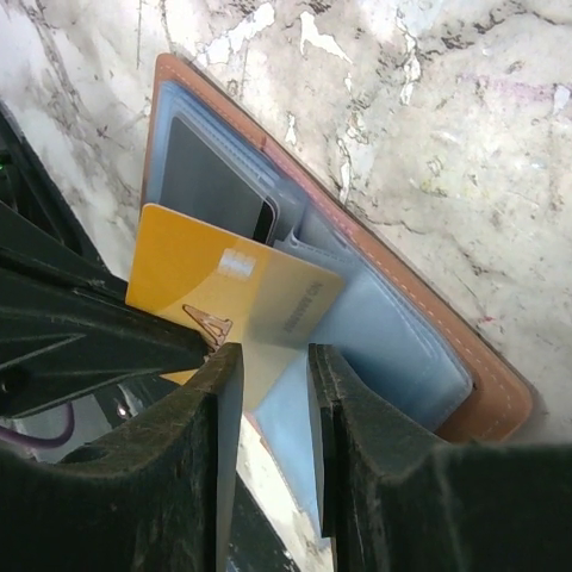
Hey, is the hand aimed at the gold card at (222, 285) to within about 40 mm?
Yes.
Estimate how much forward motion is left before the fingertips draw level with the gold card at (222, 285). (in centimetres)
About 1.1 cm along the axis.
